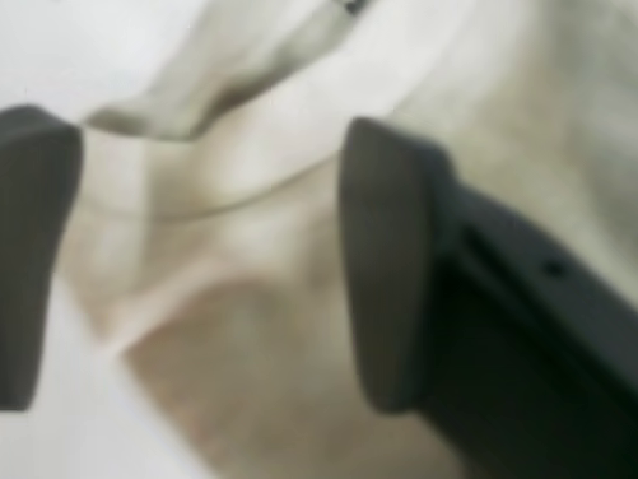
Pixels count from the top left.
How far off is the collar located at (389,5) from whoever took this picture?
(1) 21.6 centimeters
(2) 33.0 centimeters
1
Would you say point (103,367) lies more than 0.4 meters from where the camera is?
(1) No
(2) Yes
1
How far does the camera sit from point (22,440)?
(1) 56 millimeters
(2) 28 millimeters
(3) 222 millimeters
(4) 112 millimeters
3
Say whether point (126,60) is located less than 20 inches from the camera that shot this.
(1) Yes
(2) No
1
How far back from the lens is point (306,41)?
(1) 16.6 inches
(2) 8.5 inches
2
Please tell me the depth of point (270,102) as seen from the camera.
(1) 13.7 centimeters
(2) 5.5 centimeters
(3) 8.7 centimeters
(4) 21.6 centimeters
4
